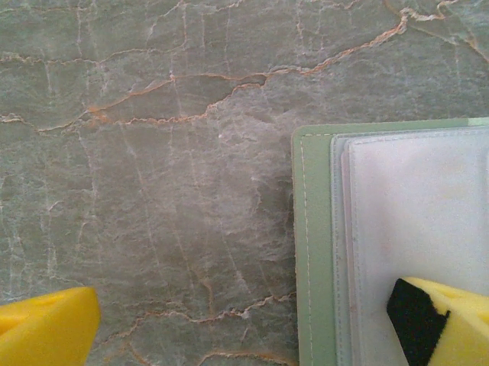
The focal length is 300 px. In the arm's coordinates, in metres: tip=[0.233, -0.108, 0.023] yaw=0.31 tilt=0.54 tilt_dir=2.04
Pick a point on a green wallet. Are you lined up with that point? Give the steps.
Green wallet: pixel (311, 140)
Where the gripper would land: (249, 281)
Error right in the picture ≈ 0.024 m
Error up in the picture ≈ 0.051 m
Picture right, in the arm's axes = (cos(yaw), sin(yaw)) = (cos(0.31), sin(0.31)) = (0.952, 0.305)
Picture up, in the arm's axes = (-sin(yaw), cos(yaw)) = (-0.305, 0.952)
Move = error right * picture right + error up * picture up = 0.024 * (0.952, 0.305) + 0.051 * (-0.305, 0.952) = (0.007, 0.056) m
New position = tip + move = (0.233, -0.108) + (0.007, 0.056) = (0.240, -0.052) m
Length of the move = sqrt(0.007^2 + 0.056^2) = 0.056 m
Lined up (within 0.02 m)? 0.056 >= 0.02, so no
